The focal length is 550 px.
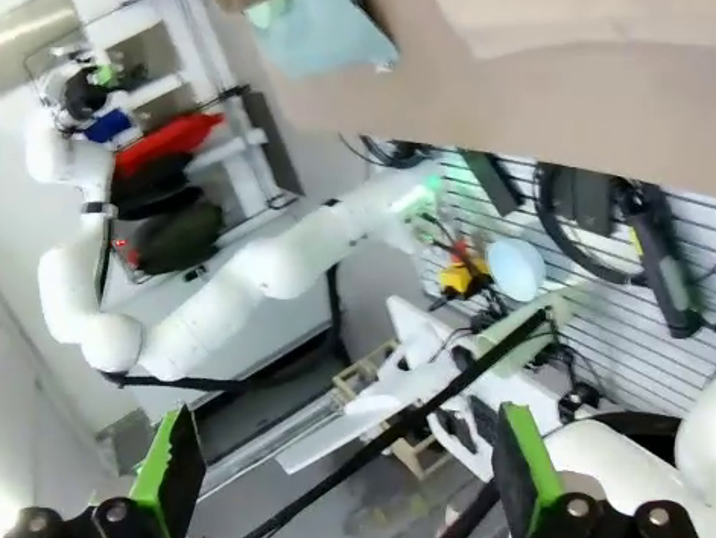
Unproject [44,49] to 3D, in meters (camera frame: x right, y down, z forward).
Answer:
(-2.345, -1.671, 3.463)

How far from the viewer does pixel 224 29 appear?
3.859 m

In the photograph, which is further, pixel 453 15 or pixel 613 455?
pixel 453 15

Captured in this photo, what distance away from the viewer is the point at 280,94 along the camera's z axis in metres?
1.117

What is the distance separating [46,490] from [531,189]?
3.508 metres

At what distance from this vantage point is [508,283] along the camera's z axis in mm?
919

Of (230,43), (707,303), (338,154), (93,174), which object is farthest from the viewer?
(230,43)

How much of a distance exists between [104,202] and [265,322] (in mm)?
3950

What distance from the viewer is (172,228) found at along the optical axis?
4.237 metres

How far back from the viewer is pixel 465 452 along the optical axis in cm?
152.0

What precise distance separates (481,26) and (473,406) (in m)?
0.980

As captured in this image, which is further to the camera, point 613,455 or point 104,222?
point 104,222

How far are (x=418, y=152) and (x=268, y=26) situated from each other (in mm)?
368

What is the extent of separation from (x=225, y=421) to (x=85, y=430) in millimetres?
1385

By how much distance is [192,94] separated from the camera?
13.597 feet

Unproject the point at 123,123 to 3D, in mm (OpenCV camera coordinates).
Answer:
(-1797, -1127, 3893)

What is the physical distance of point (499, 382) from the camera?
110.3 cm

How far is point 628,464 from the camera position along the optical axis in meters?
0.360

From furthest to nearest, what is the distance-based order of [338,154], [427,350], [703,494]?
1. [338,154]
2. [427,350]
3. [703,494]

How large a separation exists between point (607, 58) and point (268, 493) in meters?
4.128

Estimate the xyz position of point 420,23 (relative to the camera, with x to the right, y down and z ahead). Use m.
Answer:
(0.075, -0.289, 0.605)

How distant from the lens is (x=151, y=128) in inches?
159.67
